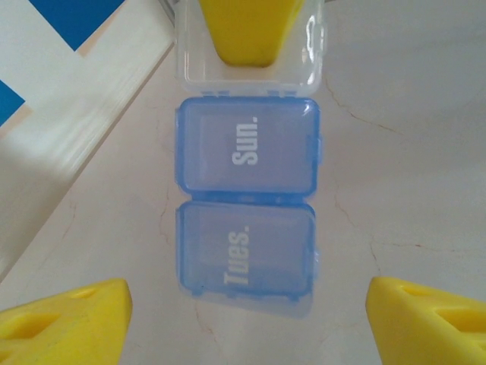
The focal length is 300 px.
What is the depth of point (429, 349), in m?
0.063
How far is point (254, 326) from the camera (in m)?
0.251
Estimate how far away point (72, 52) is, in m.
0.511
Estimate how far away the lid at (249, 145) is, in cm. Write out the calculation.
Actual size ≈ 2.7 cm
Edges: (249, 97), (249, 195)
Size in pixels = 195 - 97 = 98 px
Distance from the camera = focal length * actual size / size in pixels = 300 * 2.7 / 98 = 8.3 cm
